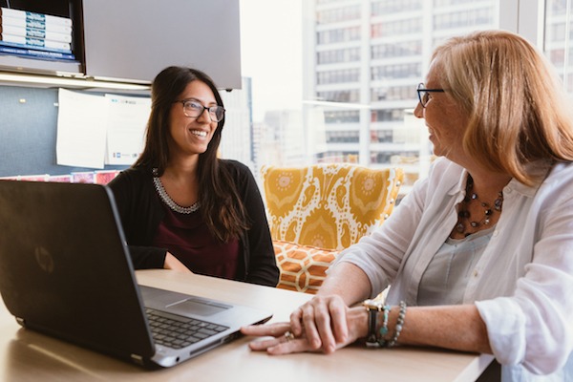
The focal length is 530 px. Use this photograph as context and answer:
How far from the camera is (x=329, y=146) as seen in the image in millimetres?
2805

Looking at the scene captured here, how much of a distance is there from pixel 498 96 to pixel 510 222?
10.4 inches

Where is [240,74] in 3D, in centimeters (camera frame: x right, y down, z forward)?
(-20, -51, 228)

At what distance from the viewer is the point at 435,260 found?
1.25 meters

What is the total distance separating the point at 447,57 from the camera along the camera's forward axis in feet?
3.83

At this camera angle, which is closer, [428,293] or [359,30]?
[428,293]

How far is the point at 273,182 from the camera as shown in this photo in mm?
2225

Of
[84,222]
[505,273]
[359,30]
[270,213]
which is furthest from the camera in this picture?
[359,30]

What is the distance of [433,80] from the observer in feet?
3.92

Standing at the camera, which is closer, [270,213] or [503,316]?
[503,316]

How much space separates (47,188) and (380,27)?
6.92ft

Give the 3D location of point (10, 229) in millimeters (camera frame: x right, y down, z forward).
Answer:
(-450, 63, 860)

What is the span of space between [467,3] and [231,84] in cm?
106

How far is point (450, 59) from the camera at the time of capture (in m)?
1.16

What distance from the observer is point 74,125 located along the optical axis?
2072mm

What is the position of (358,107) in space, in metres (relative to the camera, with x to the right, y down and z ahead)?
(0.36, -0.42, 2.62)

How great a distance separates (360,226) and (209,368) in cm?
119

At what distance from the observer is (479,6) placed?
217cm

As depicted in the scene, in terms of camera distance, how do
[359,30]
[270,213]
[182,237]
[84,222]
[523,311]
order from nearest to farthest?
[84,222] < [523,311] < [182,237] < [270,213] < [359,30]

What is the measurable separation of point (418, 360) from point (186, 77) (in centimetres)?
140

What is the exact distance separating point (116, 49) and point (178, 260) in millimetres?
766

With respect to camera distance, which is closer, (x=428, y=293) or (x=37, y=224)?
(x=37, y=224)

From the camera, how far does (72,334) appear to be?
0.87 meters
